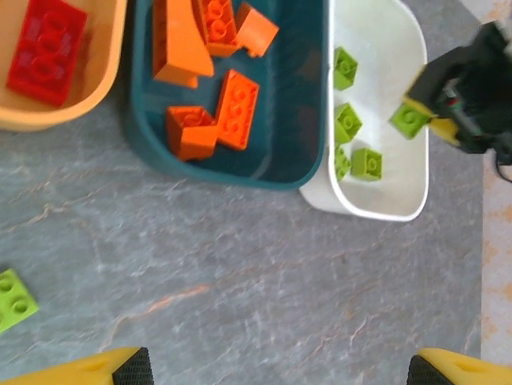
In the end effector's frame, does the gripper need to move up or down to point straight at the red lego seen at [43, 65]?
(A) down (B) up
B
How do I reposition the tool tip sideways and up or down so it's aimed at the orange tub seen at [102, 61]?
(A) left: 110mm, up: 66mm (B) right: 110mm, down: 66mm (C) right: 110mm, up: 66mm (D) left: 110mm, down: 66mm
A
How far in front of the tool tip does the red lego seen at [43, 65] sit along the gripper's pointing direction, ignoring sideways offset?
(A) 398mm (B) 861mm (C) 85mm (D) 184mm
D
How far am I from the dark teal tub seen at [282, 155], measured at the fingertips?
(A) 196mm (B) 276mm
B
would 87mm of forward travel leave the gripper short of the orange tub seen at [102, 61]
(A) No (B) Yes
B
